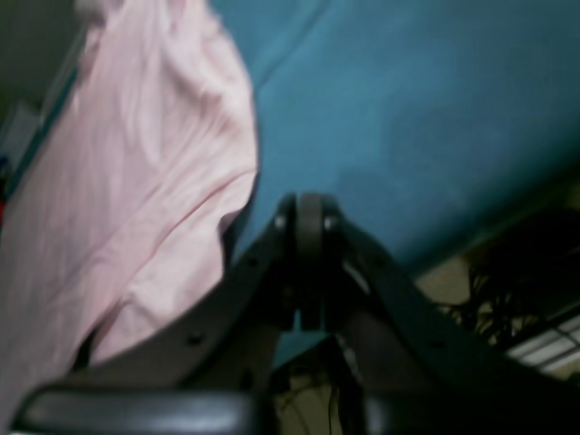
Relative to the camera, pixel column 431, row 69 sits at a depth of 0.189 m.
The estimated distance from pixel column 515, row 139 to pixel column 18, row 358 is 0.672 m.
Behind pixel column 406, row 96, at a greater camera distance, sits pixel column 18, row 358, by 0.321 m.
